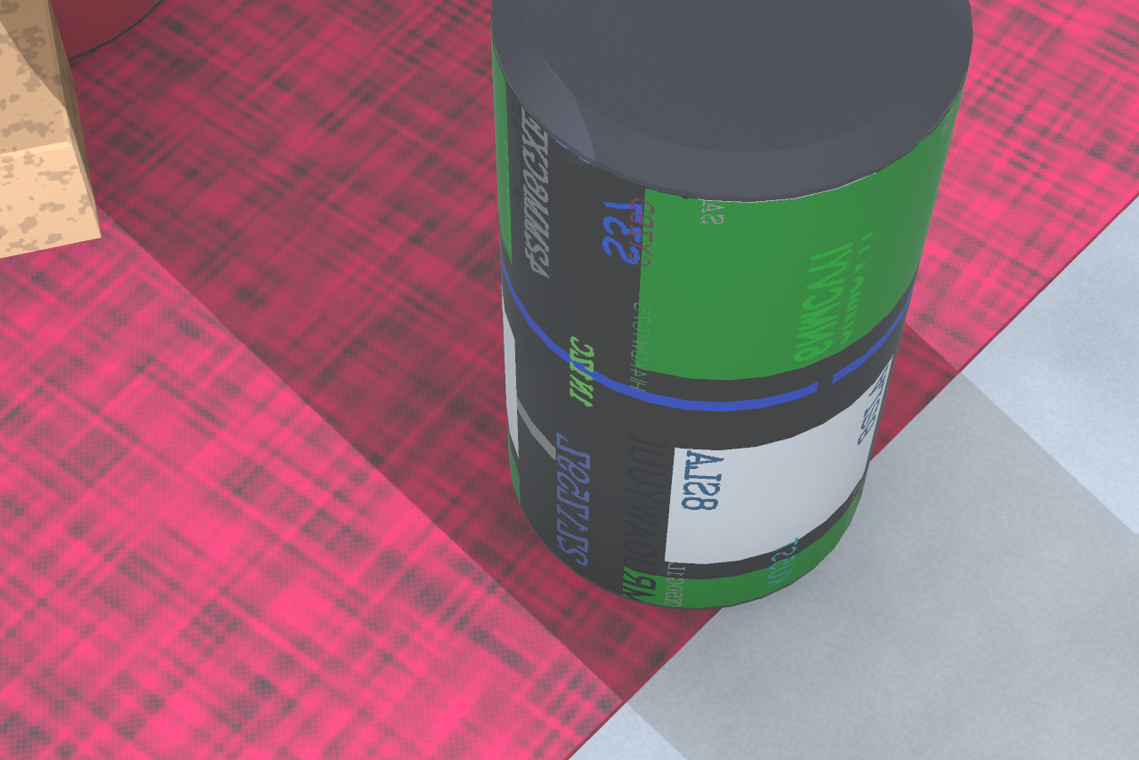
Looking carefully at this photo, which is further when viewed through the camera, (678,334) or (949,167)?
(949,167)

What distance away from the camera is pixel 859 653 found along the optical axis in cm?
34.2

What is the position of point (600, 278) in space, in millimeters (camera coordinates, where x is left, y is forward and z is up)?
(-4, 270, 14)

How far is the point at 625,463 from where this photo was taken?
30.6 centimetres

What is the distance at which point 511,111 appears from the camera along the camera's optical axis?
26.3cm

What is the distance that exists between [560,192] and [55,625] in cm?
14.1

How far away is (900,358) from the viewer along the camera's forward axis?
0.38m

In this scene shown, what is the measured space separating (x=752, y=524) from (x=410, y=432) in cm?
7.9

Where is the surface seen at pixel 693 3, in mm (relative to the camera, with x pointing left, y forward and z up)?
(-17, 261, 51)

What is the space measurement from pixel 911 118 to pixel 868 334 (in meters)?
0.04

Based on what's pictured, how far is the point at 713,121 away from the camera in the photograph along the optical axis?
0.818 feet

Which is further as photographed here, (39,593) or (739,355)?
(39,593)

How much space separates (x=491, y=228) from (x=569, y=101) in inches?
5.69

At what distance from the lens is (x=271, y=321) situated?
0.38 metres

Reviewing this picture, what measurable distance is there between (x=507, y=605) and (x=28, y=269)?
123mm

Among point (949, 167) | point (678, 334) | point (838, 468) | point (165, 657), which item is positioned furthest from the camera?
point (949, 167)

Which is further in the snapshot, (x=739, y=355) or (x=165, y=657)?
(x=165, y=657)

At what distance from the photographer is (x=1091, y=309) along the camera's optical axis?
38.4 centimetres

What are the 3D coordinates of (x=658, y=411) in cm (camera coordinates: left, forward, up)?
(-1.3, 29.1, -0.5)

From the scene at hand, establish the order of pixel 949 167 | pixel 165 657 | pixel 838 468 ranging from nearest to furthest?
1. pixel 838 468
2. pixel 165 657
3. pixel 949 167

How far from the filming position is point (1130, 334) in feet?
1.25

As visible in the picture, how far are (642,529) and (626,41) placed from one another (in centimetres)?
9.5

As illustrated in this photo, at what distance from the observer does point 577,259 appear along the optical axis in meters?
0.27
